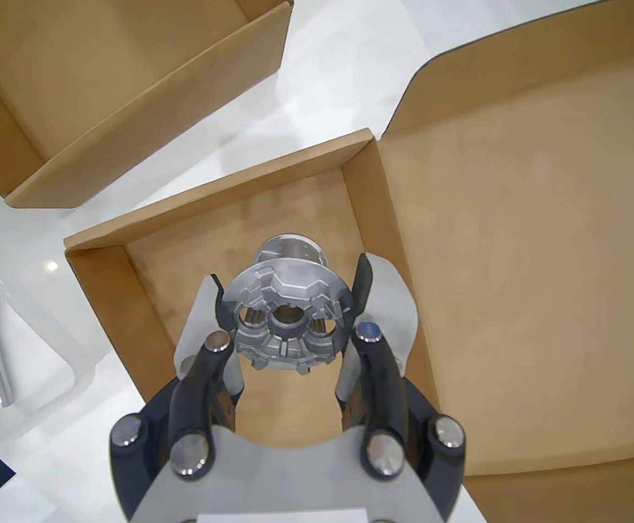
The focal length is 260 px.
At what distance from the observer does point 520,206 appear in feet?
0.524

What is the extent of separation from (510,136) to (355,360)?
154 mm

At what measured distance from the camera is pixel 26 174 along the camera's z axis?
0.163m

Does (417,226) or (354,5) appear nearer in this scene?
(417,226)

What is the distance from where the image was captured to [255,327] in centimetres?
11.1

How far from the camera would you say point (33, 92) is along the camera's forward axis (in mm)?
180

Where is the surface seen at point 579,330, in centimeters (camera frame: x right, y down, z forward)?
(17.9, 4.7, 17.5)

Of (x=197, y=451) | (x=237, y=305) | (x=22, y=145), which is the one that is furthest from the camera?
(x=22, y=145)

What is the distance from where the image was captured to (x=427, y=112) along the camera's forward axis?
14.4 cm

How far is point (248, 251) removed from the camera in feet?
0.756

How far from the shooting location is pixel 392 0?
212mm

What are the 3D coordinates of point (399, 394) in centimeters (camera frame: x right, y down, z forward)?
(2.2, 3.5, 7.0)

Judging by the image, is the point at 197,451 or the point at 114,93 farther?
the point at 114,93

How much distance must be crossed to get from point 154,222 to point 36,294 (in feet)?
0.519

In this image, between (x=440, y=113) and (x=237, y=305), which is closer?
(x=237, y=305)

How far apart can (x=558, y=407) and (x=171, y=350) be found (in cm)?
31.9

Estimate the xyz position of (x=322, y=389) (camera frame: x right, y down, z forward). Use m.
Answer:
(0.005, 0.132, 0.268)

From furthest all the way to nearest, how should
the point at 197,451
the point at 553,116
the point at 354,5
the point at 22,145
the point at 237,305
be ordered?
the point at 354,5 → the point at 22,145 → the point at 553,116 → the point at 237,305 → the point at 197,451

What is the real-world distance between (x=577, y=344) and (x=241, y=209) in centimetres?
27.0

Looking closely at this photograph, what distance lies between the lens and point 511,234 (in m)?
0.167

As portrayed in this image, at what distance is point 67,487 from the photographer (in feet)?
0.800

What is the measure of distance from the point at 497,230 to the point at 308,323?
0.138 m

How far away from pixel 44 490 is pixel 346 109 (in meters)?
0.500
